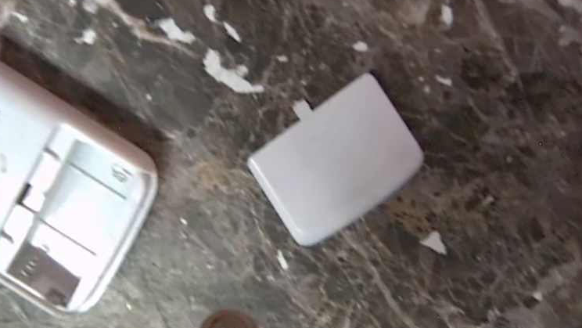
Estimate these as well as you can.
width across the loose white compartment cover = 0.049 m
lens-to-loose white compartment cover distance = 0.168 m
